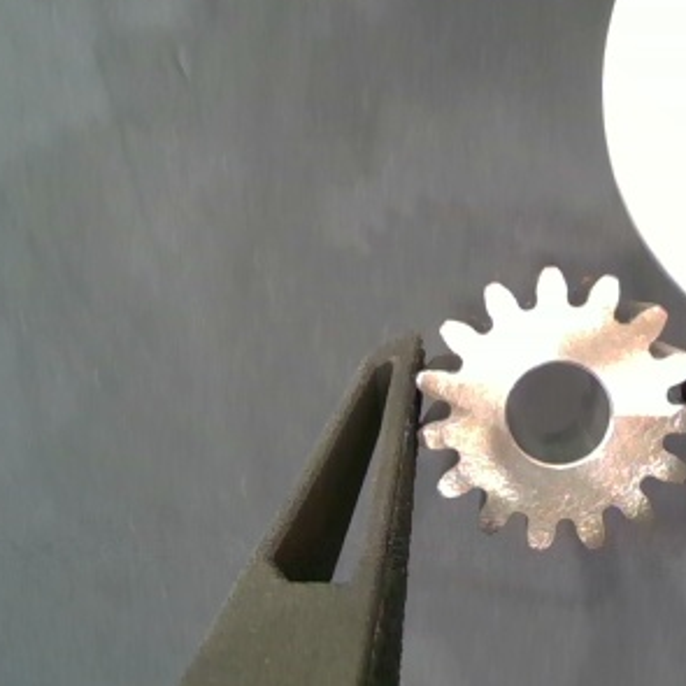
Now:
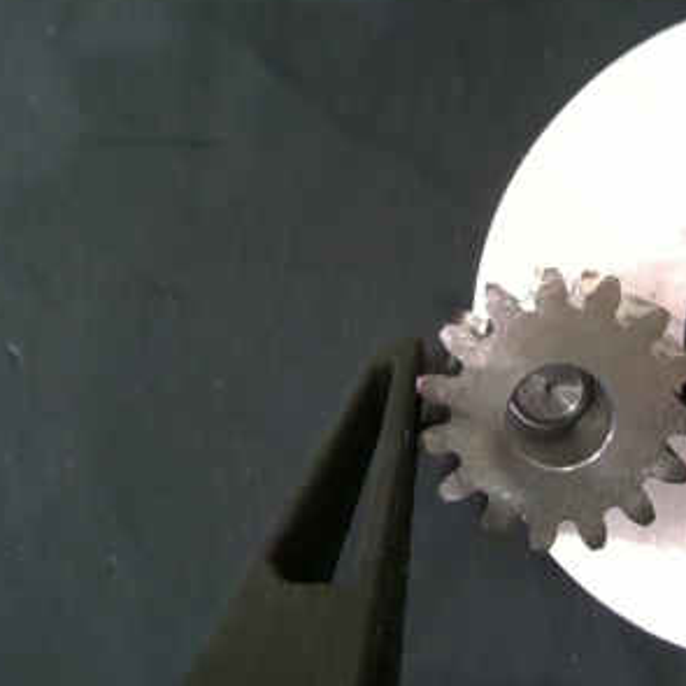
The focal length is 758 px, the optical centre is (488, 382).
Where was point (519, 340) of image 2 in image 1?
moved
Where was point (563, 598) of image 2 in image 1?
hidden
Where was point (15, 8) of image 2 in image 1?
out of view
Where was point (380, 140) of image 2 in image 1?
out of view
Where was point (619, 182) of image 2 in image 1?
out of view
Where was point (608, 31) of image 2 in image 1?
out of view
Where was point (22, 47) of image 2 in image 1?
out of view
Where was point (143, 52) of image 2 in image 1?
out of view
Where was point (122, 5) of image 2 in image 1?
out of view
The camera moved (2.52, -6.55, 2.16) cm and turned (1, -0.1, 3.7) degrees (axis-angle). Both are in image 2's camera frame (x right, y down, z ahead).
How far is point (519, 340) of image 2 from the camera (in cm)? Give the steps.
Match in image 1: it moved, so can't triangulate
Depth ≈ 10.7 cm
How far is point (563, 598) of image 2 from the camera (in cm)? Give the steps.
Match in image 1: hidden, so can't triangulate
Depth ≈ 17.4 cm
